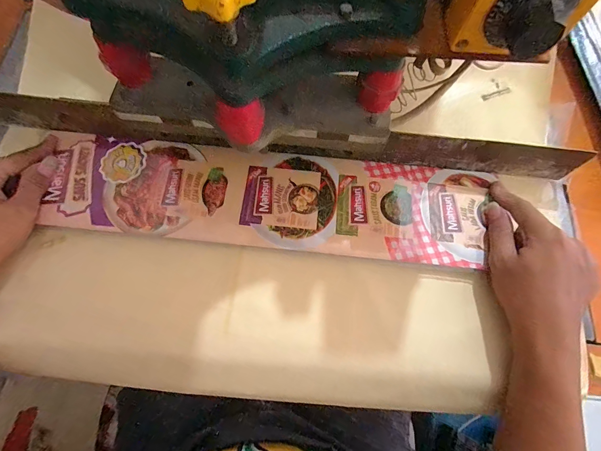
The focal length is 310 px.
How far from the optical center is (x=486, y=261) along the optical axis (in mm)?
330

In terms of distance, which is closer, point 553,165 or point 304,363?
point 304,363

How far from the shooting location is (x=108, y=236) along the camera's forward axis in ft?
1.122

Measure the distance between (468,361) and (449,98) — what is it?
1.020 feet

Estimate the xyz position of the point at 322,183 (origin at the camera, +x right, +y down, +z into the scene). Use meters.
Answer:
(0.026, -0.050, 0.366)

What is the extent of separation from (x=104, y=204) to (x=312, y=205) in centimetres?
23.7

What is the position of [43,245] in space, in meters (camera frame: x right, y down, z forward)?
(-0.286, 0.022, 0.340)

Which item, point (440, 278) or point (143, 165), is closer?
point (440, 278)

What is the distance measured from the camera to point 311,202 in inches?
14.07

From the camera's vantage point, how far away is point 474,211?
35.7cm

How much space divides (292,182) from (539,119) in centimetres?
32.0

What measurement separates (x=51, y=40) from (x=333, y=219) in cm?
46.2

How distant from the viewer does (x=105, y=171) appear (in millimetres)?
364

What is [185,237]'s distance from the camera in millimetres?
340

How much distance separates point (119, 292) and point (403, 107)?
36.7cm

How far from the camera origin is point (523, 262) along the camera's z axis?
291 mm

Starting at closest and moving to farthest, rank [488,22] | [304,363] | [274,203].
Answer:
[488,22]
[304,363]
[274,203]

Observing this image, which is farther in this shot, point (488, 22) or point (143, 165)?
point (143, 165)

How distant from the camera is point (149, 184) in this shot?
36.1 centimetres

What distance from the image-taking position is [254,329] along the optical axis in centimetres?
31.8

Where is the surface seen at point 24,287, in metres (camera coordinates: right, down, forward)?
(-0.302, 0.067, 0.334)

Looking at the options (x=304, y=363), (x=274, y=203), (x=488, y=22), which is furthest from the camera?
(x=274, y=203)

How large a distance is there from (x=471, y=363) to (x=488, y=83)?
34.1 centimetres
